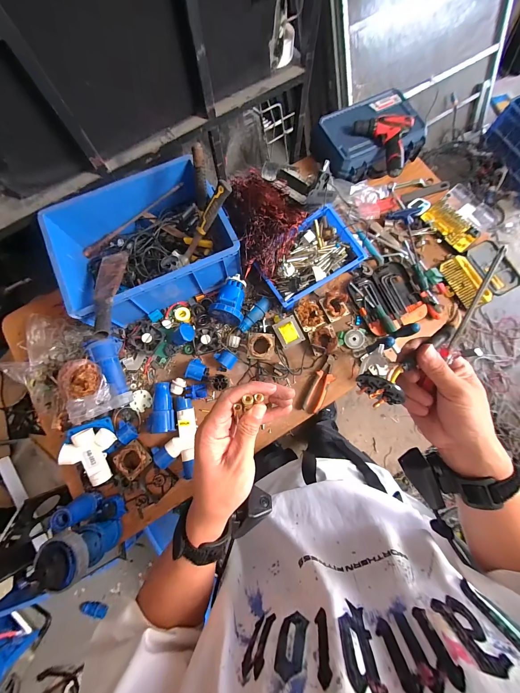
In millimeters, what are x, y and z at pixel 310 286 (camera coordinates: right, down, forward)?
(158, -187, 801)

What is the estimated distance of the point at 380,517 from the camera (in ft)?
1.19

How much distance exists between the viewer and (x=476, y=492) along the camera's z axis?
26.8cm

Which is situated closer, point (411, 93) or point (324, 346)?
point (324, 346)

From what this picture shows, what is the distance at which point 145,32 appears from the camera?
2.052ft

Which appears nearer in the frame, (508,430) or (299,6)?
(299,6)

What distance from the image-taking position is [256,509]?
276 millimetres

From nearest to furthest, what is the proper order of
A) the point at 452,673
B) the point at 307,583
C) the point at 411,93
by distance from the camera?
1. the point at 452,673
2. the point at 307,583
3. the point at 411,93

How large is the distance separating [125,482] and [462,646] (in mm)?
777

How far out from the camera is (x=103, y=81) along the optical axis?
63.7 cm

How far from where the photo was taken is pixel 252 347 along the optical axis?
0.79 metres

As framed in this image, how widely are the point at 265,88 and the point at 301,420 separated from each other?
1.09m

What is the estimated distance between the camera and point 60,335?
81.1 cm

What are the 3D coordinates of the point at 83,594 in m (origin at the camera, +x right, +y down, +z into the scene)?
(-0.897, 1.262, 1.308)

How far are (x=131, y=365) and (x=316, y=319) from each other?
597mm

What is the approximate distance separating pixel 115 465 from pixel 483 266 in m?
1.34

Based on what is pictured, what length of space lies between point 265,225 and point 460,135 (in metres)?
2.34

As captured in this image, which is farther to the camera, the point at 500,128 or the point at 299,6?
the point at 500,128

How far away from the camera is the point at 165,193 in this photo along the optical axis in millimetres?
810

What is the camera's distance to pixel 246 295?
33.93 inches

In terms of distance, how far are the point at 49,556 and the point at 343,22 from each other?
2.25 meters

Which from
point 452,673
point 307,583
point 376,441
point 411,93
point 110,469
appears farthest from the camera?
point 411,93

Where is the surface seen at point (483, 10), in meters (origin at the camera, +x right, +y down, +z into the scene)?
(1.393, -2.092, 1.601)
